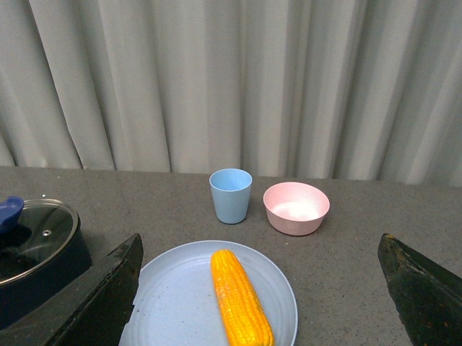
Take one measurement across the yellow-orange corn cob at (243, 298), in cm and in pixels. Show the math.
True size ≈ 4.9 cm
Endpoints: (219, 306), (257, 294)
Size in pixels = sqrt((257 - 219)^2 + (306 - 294)^2) = 40 px
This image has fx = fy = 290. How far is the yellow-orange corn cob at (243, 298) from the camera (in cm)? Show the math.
Depth = focal length * true size / size in pixels = 290 * 4.9 / 40 = 35.5 cm
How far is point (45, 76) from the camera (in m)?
0.616
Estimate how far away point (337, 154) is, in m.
0.698
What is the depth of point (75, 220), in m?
0.413
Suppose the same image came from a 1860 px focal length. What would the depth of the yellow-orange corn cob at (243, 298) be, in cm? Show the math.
Depth = focal length * true size / size in pixels = 1860 * 4.9 / 40 = 227.8 cm
